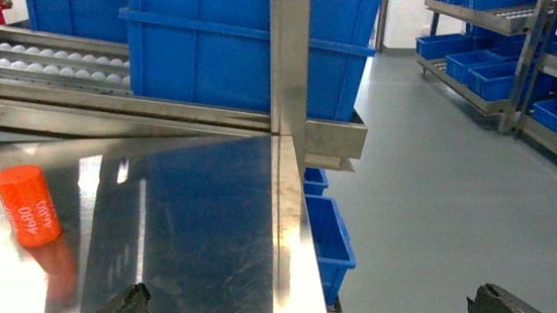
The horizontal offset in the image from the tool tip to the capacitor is 27.7 cm left.
